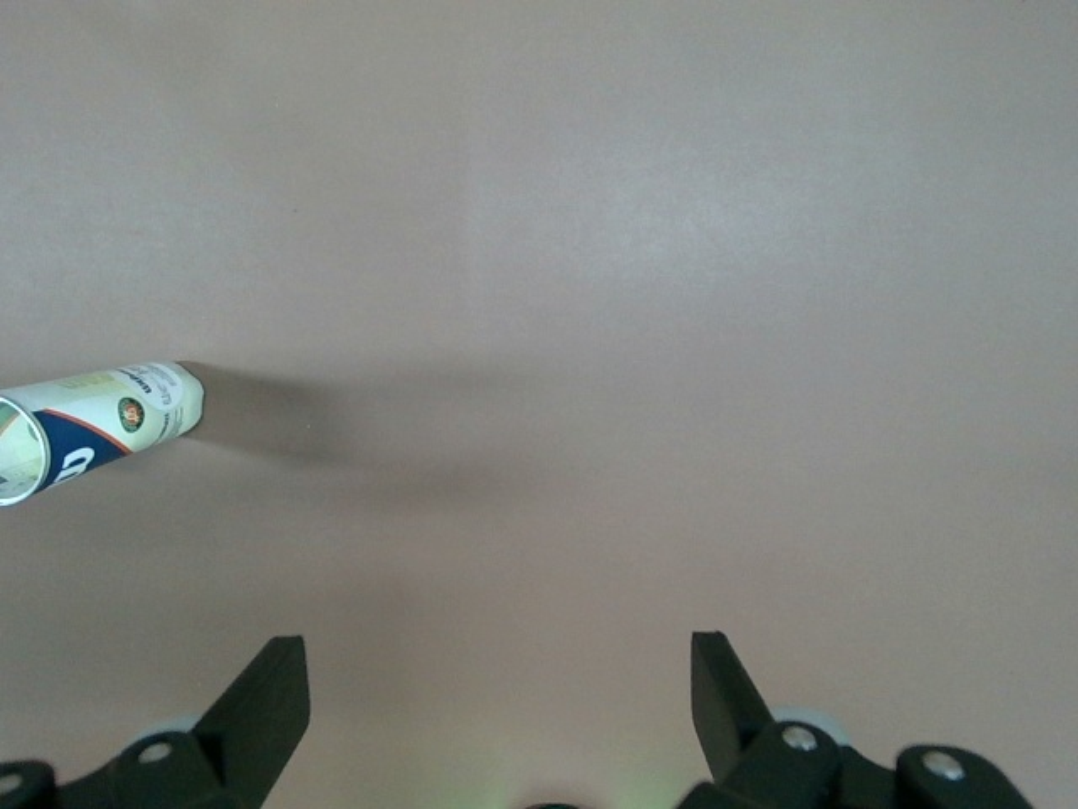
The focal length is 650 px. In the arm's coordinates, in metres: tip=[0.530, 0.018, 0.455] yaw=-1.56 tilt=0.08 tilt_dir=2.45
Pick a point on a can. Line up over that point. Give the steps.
Can: pixel (69, 425)
Spot straight below the gripper: (551, 384)
Error right in the image ≈ -0.327 m
Error up in the image ≈ 0.000 m
Image right, in the arm's axes = (cos(yaw), sin(yaw)) = (cos(-1.56), sin(-1.56)) = (0.011, -1.000)
Image up, in the arm's axes = (-sin(yaw), cos(yaw)) = (1.000, 0.011)
Move = error right * image right + error up * image up = -0.327 * (0.011, -1.000) + 0.000 * (1.000, 0.011) = (-0.004, 0.327) m
Goal = tip + move = (0.530, 0.018) + (-0.004, 0.327) = (0.526, 0.345) m
Length of the move = sqrt((-0.004)^2 + 0.327^2) = 0.327 m
Lined up before the move (within 0.02 m)? 0.327 >= 0.02, so no
